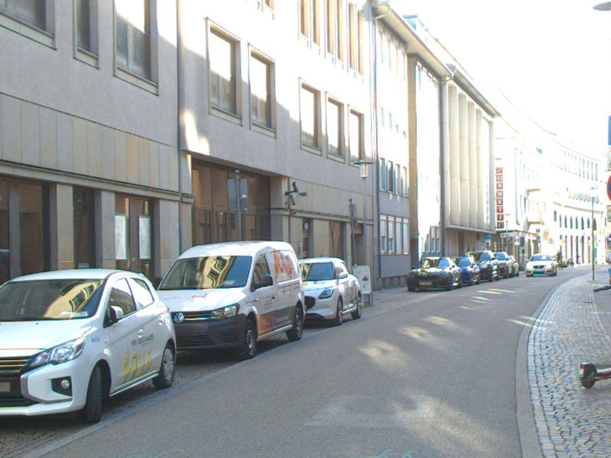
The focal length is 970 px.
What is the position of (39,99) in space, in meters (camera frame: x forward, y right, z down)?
(16.19, -4.31, -2.00)

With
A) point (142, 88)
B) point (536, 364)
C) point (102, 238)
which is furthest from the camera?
point (142, 88)

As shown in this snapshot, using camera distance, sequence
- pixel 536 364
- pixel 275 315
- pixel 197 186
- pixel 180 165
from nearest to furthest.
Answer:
pixel 536 364 → pixel 275 315 → pixel 180 165 → pixel 197 186

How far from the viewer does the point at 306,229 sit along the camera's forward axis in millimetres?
32841

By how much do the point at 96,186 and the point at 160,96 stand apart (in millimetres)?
4050

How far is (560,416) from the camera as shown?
370 inches

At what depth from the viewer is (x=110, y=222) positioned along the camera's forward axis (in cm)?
1883

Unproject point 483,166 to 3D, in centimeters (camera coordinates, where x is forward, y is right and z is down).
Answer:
(7169, 1317, -443)

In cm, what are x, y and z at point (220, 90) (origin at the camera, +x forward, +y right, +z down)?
(2548, -218, -343)

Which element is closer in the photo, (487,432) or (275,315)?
(487,432)

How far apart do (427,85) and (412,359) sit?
137ft

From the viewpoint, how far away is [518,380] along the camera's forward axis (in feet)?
38.6

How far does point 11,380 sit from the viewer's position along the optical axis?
366 inches

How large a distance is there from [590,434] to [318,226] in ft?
84.2

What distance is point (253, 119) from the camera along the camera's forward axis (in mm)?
27346

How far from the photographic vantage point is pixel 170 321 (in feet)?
40.8

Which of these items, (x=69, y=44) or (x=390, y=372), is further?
(x=69, y=44)

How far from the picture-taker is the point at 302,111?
32.5 metres

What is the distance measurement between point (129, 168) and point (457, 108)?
4425 cm

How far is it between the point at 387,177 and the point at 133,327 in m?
33.8

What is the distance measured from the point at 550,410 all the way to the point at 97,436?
175 inches

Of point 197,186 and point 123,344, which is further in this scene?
point 197,186

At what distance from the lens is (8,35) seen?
15224 millimetres
